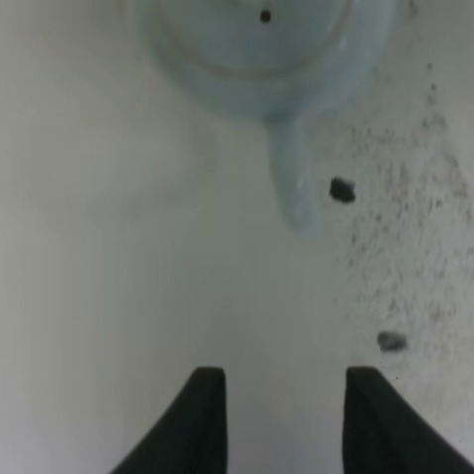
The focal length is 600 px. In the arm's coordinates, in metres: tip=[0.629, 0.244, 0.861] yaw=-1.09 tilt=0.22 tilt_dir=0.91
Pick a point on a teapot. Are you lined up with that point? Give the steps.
Teapot: pixel (270, 58)
Where the gripper would land: (309, 263)
Gap right in the picture ≈ -0.014 m
Gap up in the picture ≈ 0.075 m
Picture right, in the arm's axes = (cos(yaw), sin(yaw)) = (cos(-1.09), sin(-1.09)) = (0.462, -0.887)
Picture up, in the arm's axes = (-sin(yaw), cos(yaw)) = (0.887, 0.462)
Move = gap right × picture right + gap up × picture up = -0.014 × (0.462, -0.887) + 0.075 × (0.887, 0.462) = (0.060, 0.047) m
Target = tip + move = (0.629, 0.244) + (0.060, 0.047) = (0.689, 0.291) m
Distance to move = √(0.060² + 0.047²) = 0.076 m
Lined up (within 0.02 m)? 0.076 ≥ 0.02, so no
